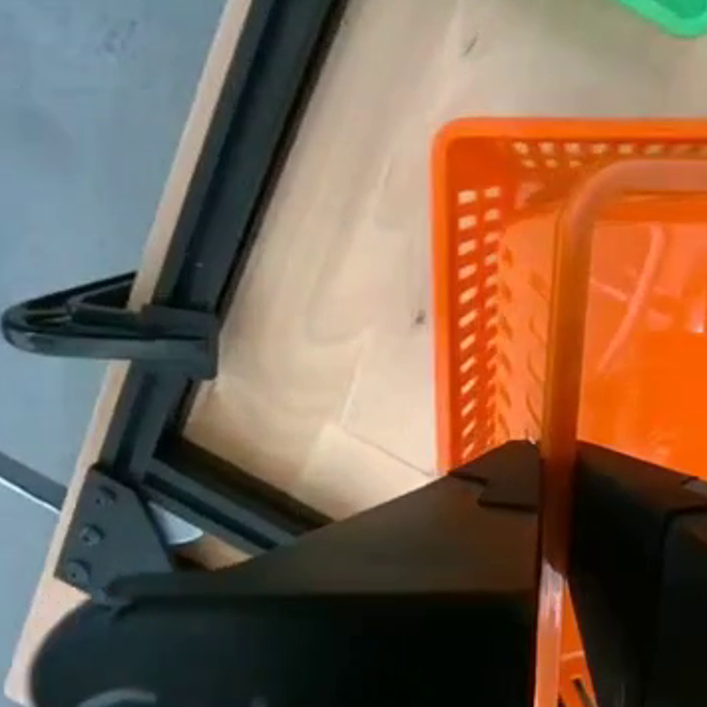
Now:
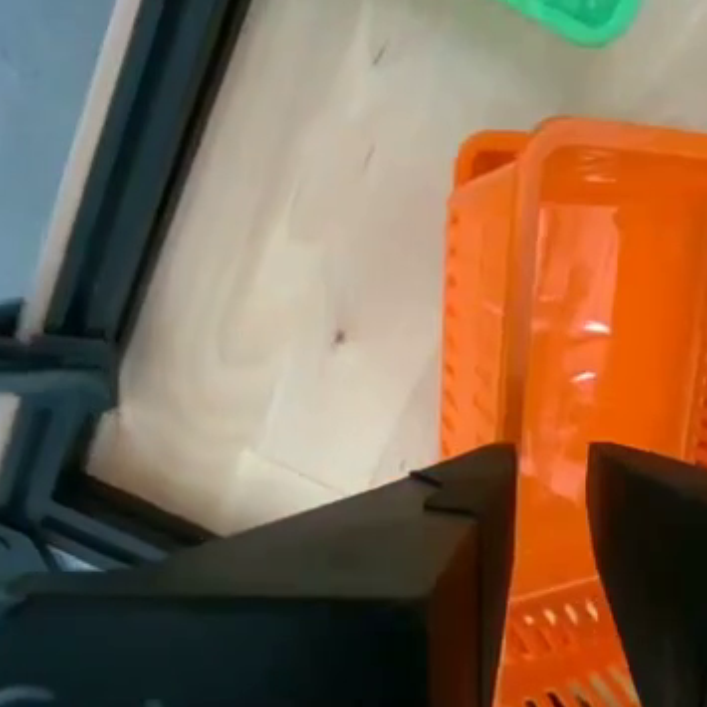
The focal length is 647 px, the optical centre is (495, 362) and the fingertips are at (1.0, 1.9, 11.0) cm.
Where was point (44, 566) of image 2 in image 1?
[147, 527]
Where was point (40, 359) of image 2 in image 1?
[150, 329]
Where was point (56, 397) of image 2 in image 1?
[162, 364]
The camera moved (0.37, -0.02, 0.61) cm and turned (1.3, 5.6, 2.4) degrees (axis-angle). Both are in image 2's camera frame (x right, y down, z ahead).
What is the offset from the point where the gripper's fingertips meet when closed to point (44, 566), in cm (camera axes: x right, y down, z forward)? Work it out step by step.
Same point in image 1: (147, 527)
Lens distortion: small, but the parallax is too slight for a reliable depth
Depth ≈ 23.0 cm
Right of the camera ≈ -16.3 cm
Down from the camera ≈ 7.4 cm
From the fingertips = (right, down, depth) − fingertips = (-16.3, 7.4, 23.0) − (1.0, 1.9, 11.0) = (-17.3, 5.5, 12.0) cm
Between the fingers? no
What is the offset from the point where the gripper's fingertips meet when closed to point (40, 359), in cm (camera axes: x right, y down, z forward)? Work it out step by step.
Same point in image 1: (150, 329)
Lens distortion: small, but the parallax is too slight for a reliable depth
Depth ≈ 20.0 cm
Right of the camera = (x − centre x) × depth ÷ focal length = (40 − 495) × 20.0 ÷ 647 = -14.1 cm
Down from the camera = (y − centre y) × depth ÷ focal length = (359 − 362) × 20.0 ÷ 647 = -0.1 cm
From the fingertips = (right, down, depth) − fingertips = (-14.1, -0.1, 20.0) − (1.0, 1.9, 11.0) = (-15.1, -2.0, 9.0) cm
Between the fingers? no
